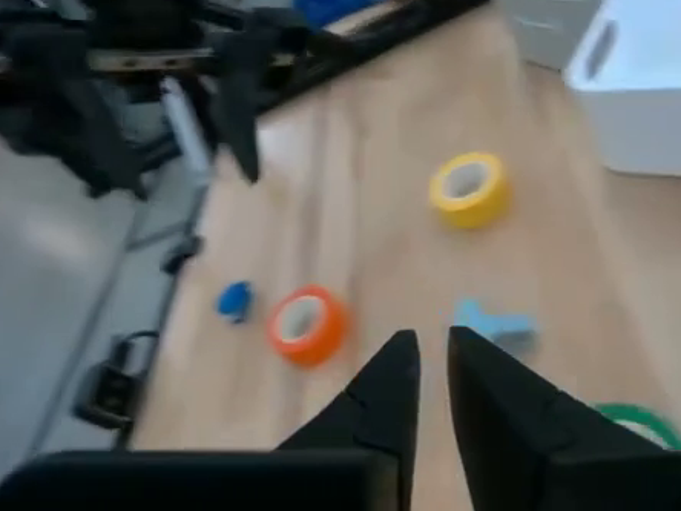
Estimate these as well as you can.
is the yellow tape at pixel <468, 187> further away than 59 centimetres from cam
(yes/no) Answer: no
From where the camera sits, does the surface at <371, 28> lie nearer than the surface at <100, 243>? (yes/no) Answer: yes
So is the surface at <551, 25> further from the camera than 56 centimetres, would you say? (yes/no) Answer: no
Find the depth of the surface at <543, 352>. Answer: Roughly 29.9 centimetres from the viewpoint.
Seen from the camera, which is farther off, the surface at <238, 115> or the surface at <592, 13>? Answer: the surface at <592, 13>
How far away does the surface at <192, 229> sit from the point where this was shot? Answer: The surface at <192, 229> sits about 63.5 centimetres away.
